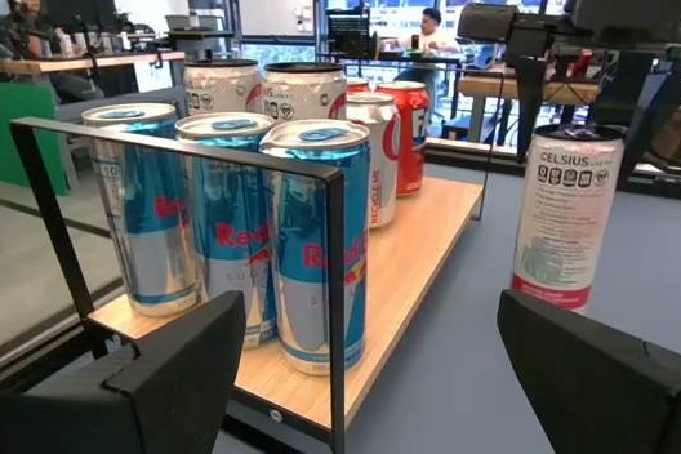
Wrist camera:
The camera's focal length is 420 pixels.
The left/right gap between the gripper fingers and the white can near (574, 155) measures 14.3 centimetres right.
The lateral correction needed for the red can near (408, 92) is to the right.
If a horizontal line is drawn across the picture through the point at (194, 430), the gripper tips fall above it.
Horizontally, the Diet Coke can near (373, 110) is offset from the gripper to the right.
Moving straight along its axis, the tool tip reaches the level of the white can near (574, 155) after 17.1 centimetres.
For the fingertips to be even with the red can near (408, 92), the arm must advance 35.9 centimetres.
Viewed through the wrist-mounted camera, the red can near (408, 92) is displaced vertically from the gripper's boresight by 4.9 centimetres up.
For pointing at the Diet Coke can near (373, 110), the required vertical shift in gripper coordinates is up.
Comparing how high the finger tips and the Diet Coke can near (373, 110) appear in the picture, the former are lower.
